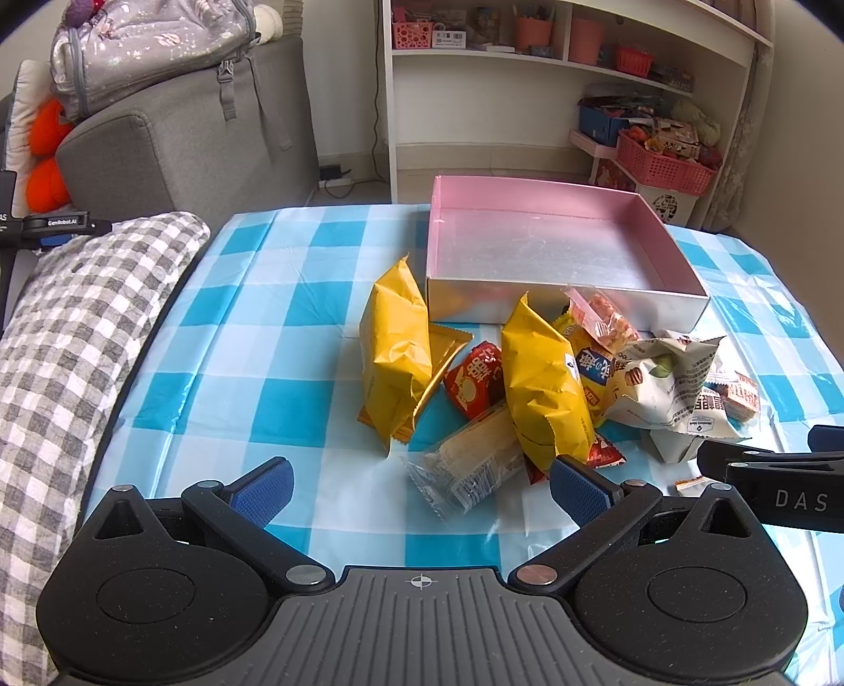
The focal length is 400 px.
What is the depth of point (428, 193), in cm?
112.8
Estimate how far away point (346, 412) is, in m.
0.27
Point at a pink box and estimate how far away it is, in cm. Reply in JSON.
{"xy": [502, 239], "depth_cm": 39.9}
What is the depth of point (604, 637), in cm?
4.2
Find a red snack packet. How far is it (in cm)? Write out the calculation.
Pixel: (476, 382)
Endpoints: (463, 361), (498, 401)
Apparent span = sqrt((498 - 463)**2 + (401 - 361)**2) = 53 px
Actual span ~ 3.5 cm
Depth = focal length * actual span / apparent span = 400 * 3.5 / 53 = 26.4 cm
